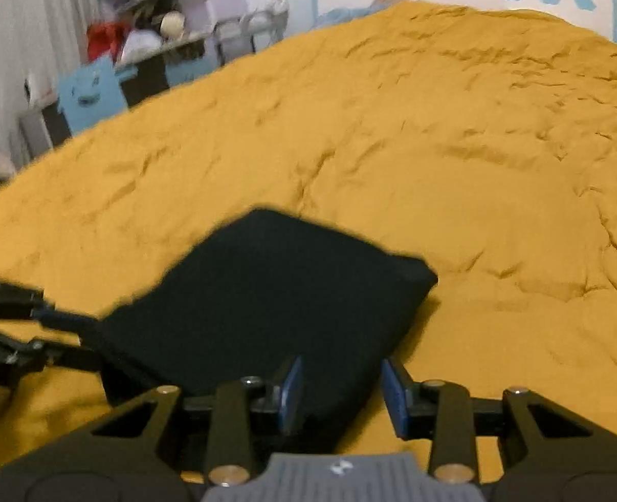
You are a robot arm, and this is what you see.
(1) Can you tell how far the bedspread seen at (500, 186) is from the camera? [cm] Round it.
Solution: 37 cm.
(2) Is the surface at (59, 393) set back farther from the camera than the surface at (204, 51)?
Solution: Nope.
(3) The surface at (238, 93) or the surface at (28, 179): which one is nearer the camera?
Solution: The surface at (28, 179).
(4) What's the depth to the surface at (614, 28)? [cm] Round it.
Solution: 103 cm.
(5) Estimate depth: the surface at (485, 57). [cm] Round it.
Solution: 96 cm.
